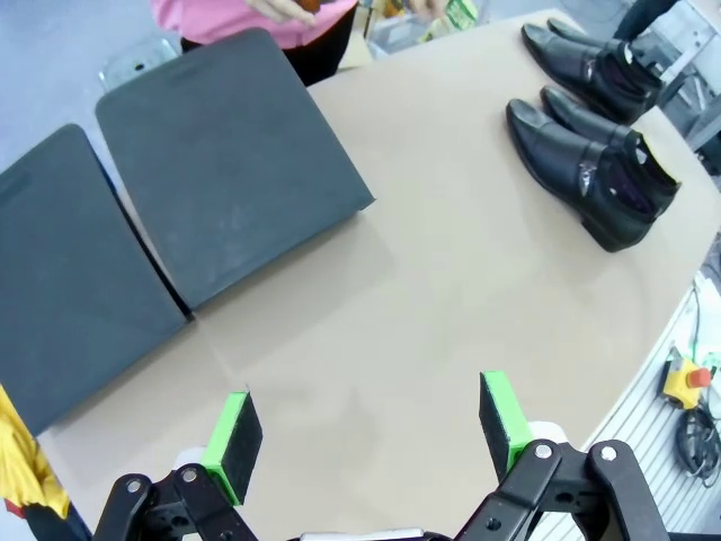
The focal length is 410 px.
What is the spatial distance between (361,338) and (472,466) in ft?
0.62

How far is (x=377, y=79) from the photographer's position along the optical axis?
1.807 ft

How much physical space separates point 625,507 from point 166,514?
0.362ft

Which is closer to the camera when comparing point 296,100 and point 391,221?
point 296,100

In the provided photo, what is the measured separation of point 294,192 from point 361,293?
0.434 feet

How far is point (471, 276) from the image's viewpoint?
476 mm

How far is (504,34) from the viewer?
2.105ft

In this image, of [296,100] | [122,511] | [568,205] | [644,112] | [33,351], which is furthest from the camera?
[644,112]

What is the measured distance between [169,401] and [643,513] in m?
0.42

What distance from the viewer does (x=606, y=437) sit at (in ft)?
1.90

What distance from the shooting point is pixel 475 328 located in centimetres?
45.6

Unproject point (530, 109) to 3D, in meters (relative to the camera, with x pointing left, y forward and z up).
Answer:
(-0.246, 0.536, 0.247)

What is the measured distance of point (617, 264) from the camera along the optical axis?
1.711 feet

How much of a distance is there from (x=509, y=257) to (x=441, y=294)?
109 millimetres

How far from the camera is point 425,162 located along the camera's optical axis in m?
0.52

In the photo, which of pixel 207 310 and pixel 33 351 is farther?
pixel 207 310

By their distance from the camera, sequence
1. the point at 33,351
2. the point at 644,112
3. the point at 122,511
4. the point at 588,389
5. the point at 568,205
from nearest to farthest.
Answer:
the point at 122,511, the point at 33,351, the point at 588,389, the point at 568,205, the point at 644,112

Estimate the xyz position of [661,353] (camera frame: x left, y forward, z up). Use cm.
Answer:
(-58.7, 64.4, -14.9)

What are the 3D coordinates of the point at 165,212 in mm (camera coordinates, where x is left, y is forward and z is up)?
(189, 355, 62)

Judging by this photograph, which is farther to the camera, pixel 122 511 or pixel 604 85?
pixel 604 85

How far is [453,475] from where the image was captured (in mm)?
402

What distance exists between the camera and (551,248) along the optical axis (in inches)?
19.98

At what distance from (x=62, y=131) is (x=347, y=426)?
16.96 inches
